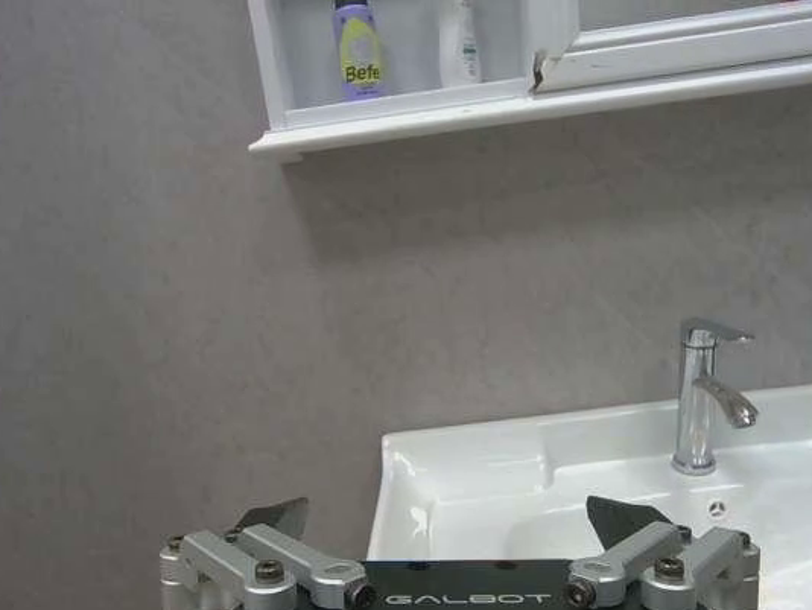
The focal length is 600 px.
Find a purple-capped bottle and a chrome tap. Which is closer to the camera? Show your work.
Purple-capped bottle: pixel (359, 44), depth ~ 61.7 cm
Chrome tap: pixel (700, 387), depth ~ 69.1 cm
Compare the depths: 61.7 < 69.1
Closer to the camera: purple-capped bottle
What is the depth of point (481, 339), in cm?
78.3
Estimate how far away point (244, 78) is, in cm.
70.4
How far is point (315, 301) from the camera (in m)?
0.78
